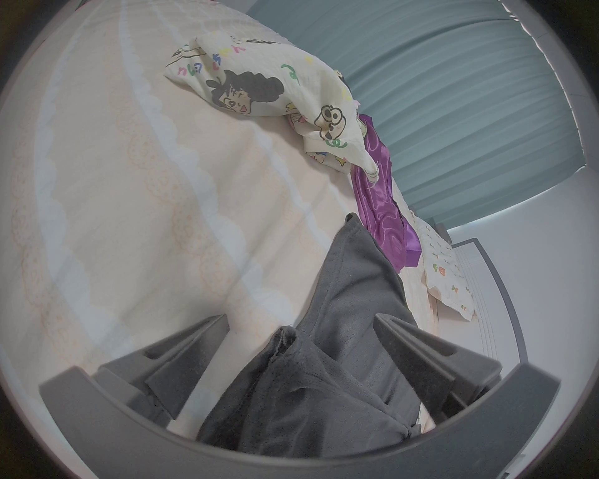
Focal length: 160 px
What's the depth to the spot at pixel (176, 210) in millimetres?
Answer: 69 millimeters.
Tell me which of the spot at pixel (333, 216) and the spot at pixel (416, 123) sits nearer to the lens.
Answer: The spot at pixel (333, 216).
what's the gap in depth from the spot at pixel (200, 152) to the spot at pixel (396, 145)
(Unit: millimetres)
Answer: 1027 millimeters.
